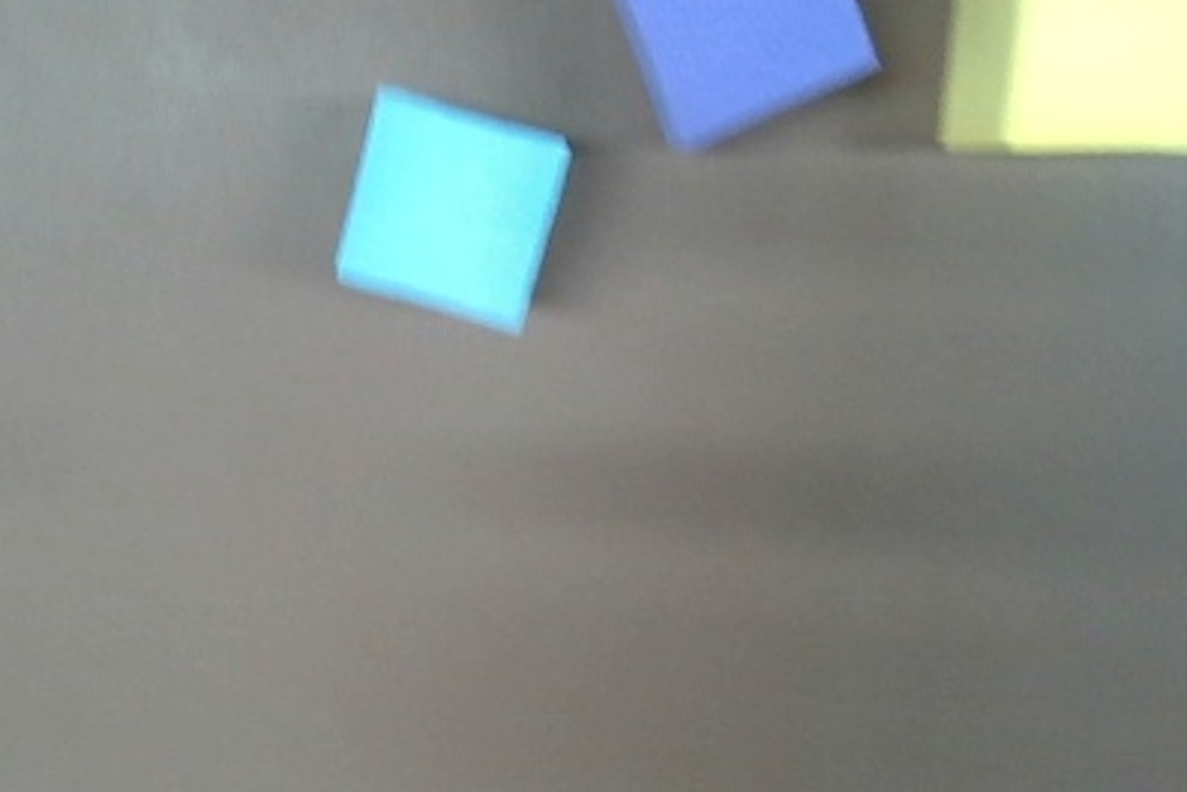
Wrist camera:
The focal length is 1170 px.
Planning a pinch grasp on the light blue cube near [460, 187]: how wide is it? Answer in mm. 62 mm
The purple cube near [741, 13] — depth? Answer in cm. 34.4 cm
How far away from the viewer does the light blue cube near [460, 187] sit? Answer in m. 0.363 m
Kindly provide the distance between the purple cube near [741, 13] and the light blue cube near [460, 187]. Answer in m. 0.098 m
